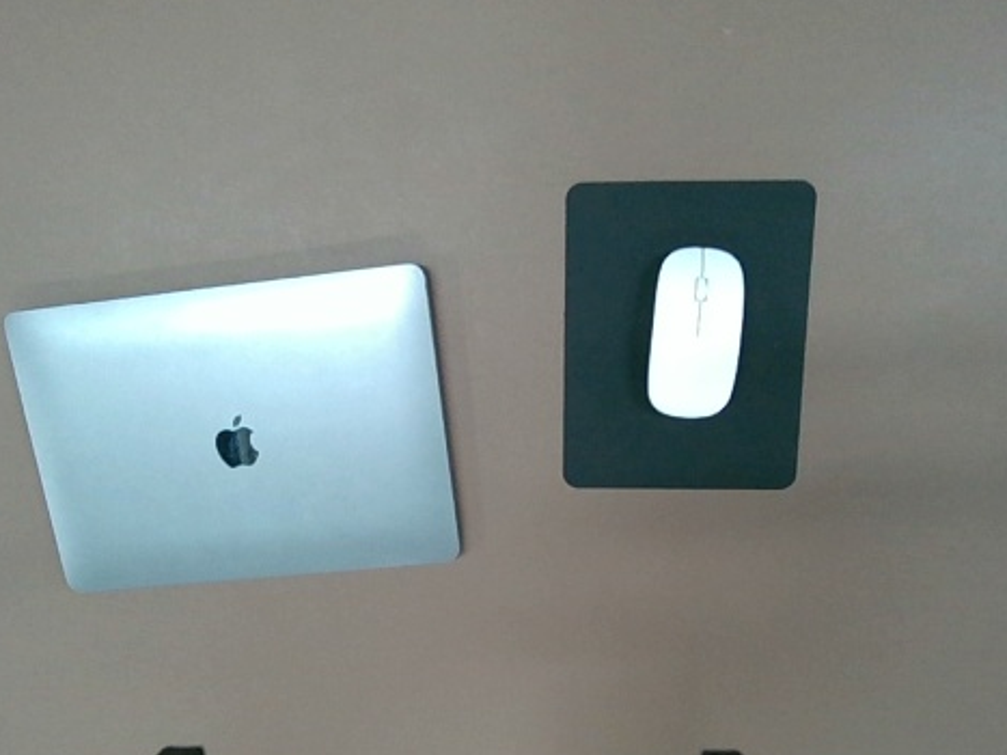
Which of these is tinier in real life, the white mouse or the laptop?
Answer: the white mouse
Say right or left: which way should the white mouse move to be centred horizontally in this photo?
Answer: left
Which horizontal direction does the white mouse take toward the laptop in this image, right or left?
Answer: left
